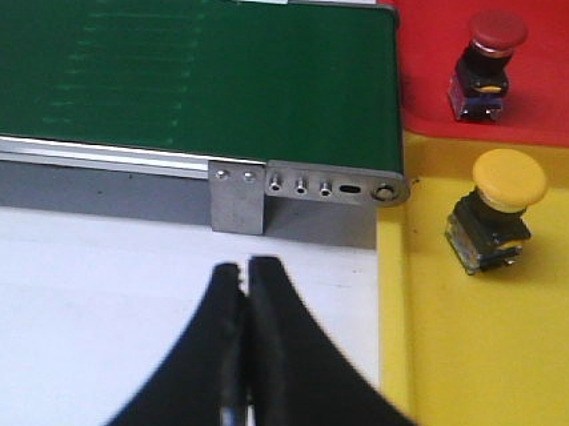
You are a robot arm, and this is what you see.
Q1. In a right-to-left scan of the image, is the yellow button at (509, 180) met before or after the midpoint?
A1. Before

Q2. If you pull the yellow button at (509, 180) toward the centre of the photo, on which side of it are you, left or right?
A2. Left

Q3. If every pixel's x were replaced by width minus x, which side would the yellow tray at (533, 361) land on, right or left?
A3. Left

